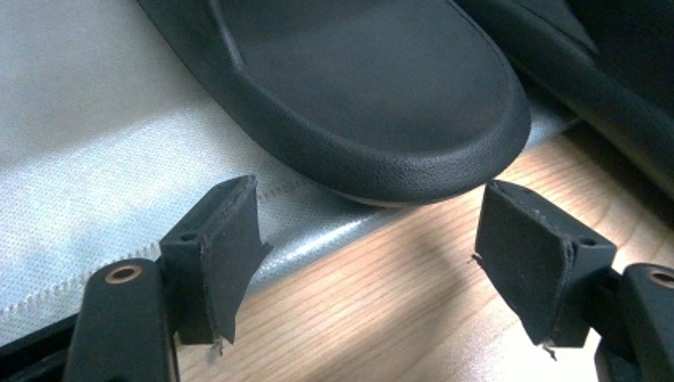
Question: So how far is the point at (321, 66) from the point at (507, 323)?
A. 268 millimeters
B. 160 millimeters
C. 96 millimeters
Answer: C

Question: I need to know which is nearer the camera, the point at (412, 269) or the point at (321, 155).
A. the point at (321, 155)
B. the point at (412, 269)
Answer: A

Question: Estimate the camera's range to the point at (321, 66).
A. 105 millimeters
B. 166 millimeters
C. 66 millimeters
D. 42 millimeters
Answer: A

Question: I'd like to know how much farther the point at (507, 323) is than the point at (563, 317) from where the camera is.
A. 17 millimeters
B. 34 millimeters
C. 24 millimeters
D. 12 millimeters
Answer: B

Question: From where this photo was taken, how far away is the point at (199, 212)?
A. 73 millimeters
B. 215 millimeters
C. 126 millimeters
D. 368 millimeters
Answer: A

